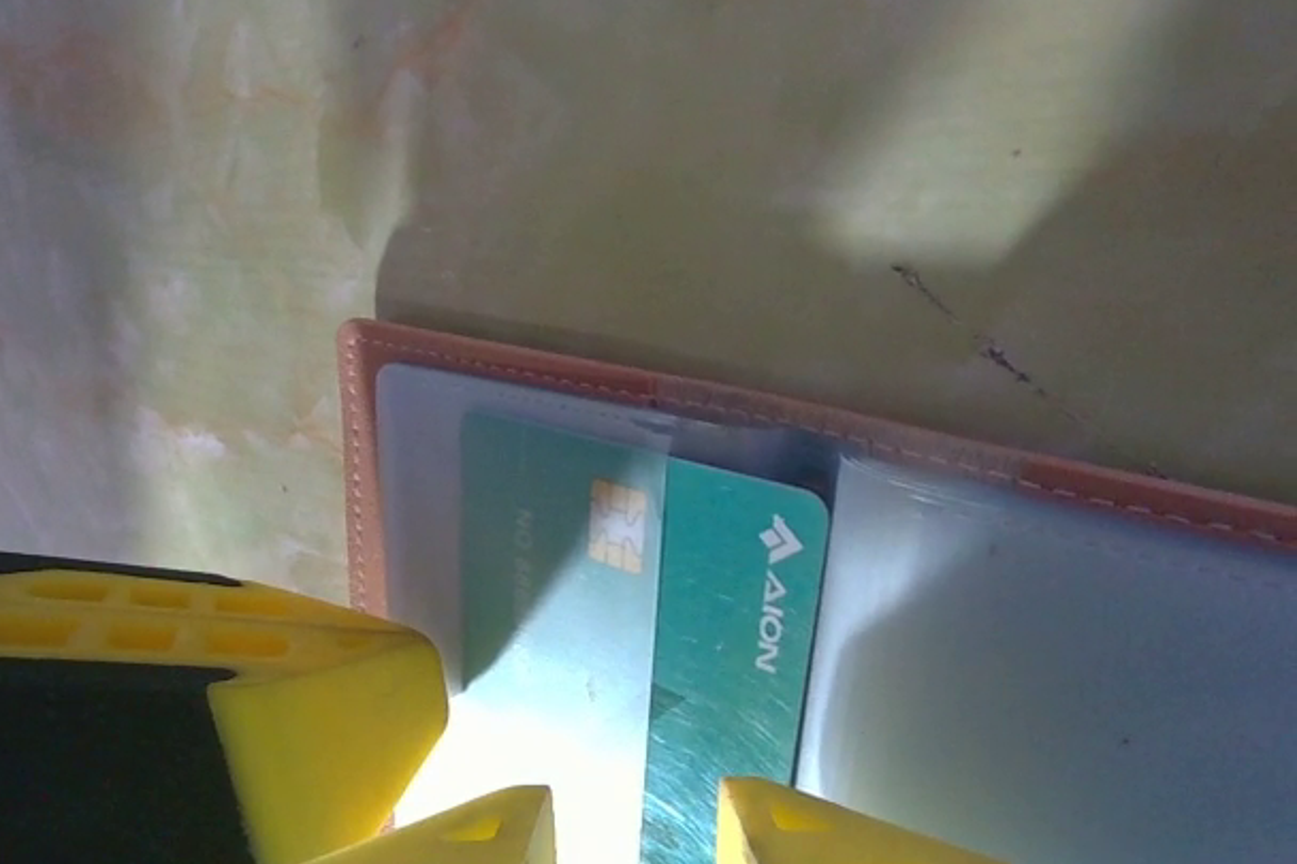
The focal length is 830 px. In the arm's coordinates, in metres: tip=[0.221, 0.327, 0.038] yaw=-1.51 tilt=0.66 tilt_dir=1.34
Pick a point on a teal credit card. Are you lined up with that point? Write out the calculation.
Teal credit card: pixel (732, 621)
Spot straight below the gripper: (715, 750)
Offset right in the image: about 0.002 m
Offset up in the image: about 0.019 m
Image right, in the arm's axes = (cos(yaw), sin(yaw)) = (cos(-1.51), sin(-1.51)) = (0.061, -0.998)
Image up, in the arm's axes = (-sin(yaw), cos(yaw)) = (0.998, 0.061)
Move = offset right * image right + offset up * image up = 0.002 * (0.061, -0.998) + 0.019 * (0.998, 0.061) = (0.019, -0.001) m
Goal = tip + move = (0.221, 0.327) + (0.019, -0.001) = (0.240, 0.326) m
Distance to move = sqrt(0.019^2 + (-0.001)^2) = 0.019 m
Lined up (within 0.02 m)? 0.019 < 0.02, so yes
